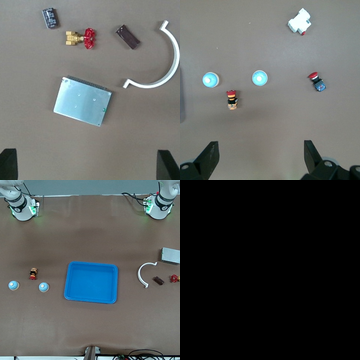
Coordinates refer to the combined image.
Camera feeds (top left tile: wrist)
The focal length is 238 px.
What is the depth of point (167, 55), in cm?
61.5
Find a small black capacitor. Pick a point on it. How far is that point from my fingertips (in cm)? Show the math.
Where the fingertips would meet: at (86, 162), depth ≈ 16.4 cm
Small black capacitor: at (49, 17), depth ≈ 58.9 cm
Ahead = object depth - fingertip depth = 58.9 - 16.4 = 42.5 cm
Right of the fingertips ≈ -11.8 cm
Down from the fingertips ≈ -20.0 cm
Straight-line distance = √(ahead² + right² + down²) = √(42.5² + (-11.8)² + (-20.0)²) = 48.4 cm
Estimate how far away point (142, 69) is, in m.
0.626
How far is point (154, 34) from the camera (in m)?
0.607
